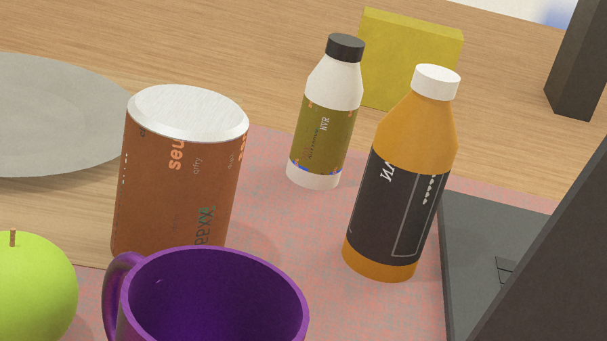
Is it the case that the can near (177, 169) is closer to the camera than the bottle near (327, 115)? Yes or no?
Yes.

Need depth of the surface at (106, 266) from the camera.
48.9 centimeters.

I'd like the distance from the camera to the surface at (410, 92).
50.6 centimeters.

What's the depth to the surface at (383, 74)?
295.6 centimeters.

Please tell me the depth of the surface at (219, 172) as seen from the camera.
45.5 centimeters.

